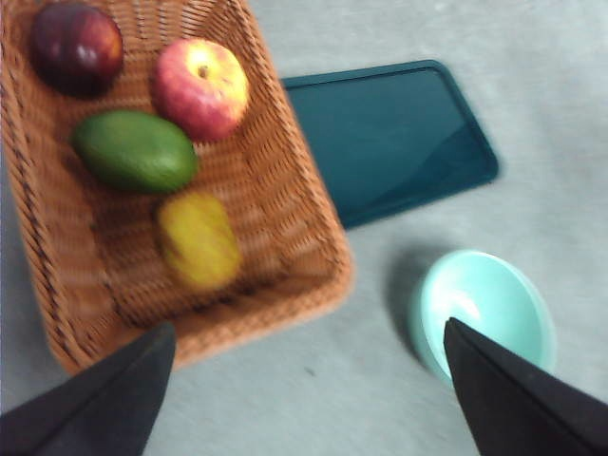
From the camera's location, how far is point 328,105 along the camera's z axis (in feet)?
1.445

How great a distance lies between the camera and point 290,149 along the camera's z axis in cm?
34.0

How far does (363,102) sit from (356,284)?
201 millimetres

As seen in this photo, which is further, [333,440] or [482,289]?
[482,289]

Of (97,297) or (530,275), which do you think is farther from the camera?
(530,275)

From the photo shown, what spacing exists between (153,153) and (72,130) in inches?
3.32

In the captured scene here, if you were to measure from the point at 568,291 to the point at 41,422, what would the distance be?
1.675 ft

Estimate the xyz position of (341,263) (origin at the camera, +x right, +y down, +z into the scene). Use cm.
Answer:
(2.2, 2.6, 31.4)

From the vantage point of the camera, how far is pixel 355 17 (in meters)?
0.508

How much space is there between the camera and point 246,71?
0.366 metres

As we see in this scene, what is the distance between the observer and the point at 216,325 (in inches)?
10.77

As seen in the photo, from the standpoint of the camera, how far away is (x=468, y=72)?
0.542 metres

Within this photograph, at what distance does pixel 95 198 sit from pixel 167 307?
0.319 ft

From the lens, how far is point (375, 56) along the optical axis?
0.495 metres

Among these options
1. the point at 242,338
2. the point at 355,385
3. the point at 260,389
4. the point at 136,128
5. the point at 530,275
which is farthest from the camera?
the point at 530,275

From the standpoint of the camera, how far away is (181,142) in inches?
12.17

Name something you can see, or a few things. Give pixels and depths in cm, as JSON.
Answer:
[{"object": "yellowish fruit", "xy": [198, 240], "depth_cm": 29.0}, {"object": "wicker basket", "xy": [313, 218], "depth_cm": 32.7}, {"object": "green fruit", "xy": [136, 151], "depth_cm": 29.4}, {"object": "dark red fruit", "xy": [77, 48], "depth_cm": 30.2}, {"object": "red-and-yellow apple", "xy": [201, 87], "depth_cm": 31.0}]

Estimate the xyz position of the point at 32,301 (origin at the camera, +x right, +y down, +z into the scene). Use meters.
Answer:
(-0.189, 0.050, 0.294)
